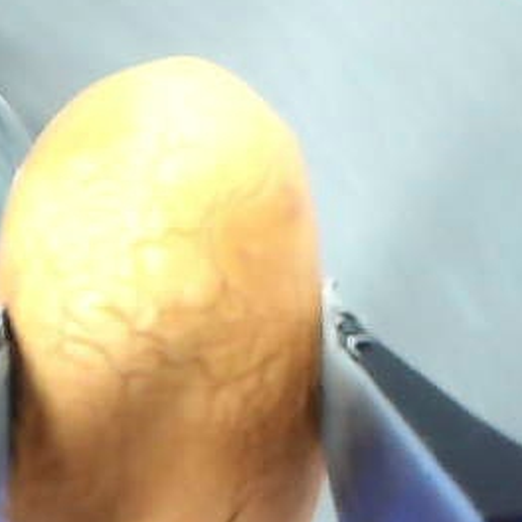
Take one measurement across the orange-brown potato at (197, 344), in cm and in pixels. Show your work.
Physical size ≈ 4.3 cm
Edge pixels: (17, 347), (320, 343)
Size in pixels = sqrt((320 - 17)^2 + (347 - 343)^2) = 303 px
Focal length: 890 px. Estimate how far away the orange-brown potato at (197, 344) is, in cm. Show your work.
Distance from the camera = focal length * physical size / size in pixels = 890 * 4.3 / 303 = 12.6 cm
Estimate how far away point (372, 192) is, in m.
0.601
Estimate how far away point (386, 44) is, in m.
0.660
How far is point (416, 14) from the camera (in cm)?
67.9
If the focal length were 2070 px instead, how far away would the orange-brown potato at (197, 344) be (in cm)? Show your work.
Distance from the camera = focal length * physical size / size in pixels = 2070 * 4.3 / 303 = 29.4 cm
